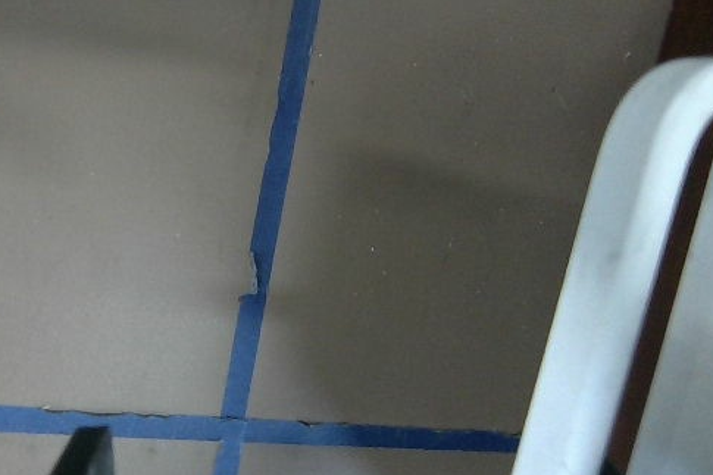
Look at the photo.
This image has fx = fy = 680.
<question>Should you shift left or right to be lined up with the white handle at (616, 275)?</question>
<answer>Right</answer>
